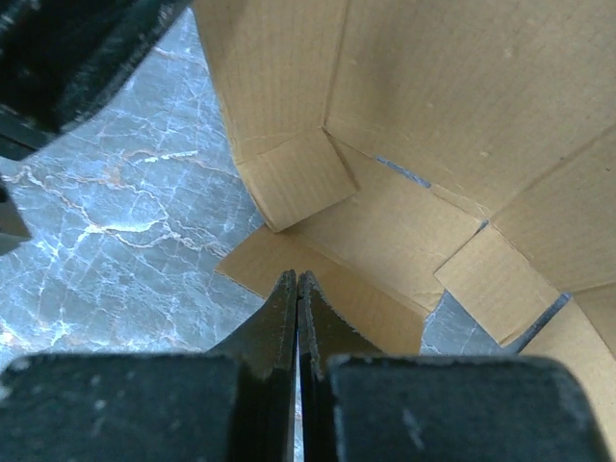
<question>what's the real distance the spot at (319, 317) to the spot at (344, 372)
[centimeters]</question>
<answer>6.6</answer>
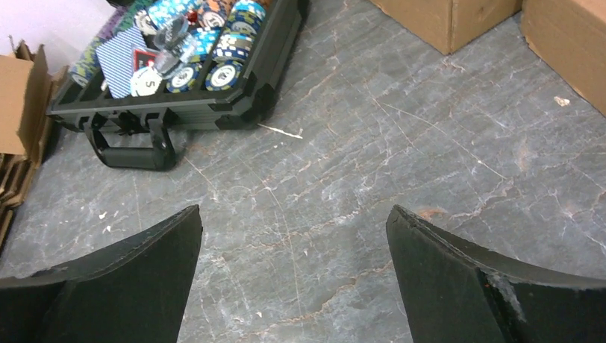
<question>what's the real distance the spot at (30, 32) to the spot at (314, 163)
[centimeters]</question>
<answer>61.0</answer>
